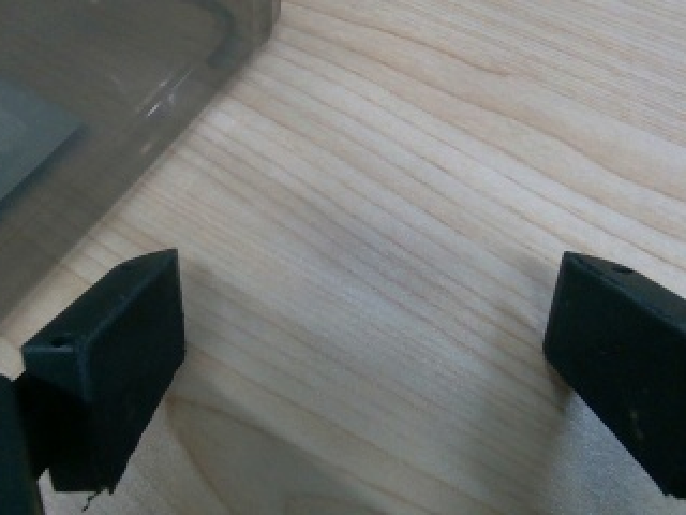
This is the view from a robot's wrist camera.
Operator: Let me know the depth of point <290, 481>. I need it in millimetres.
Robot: 89 mm
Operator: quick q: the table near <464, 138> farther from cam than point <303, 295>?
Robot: yes
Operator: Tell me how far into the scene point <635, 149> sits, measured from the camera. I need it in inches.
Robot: 5.2 in
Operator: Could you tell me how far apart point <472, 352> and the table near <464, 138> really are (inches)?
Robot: 2.4 in
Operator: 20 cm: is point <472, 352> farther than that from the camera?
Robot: no
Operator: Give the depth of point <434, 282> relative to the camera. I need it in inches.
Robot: 4.3 in
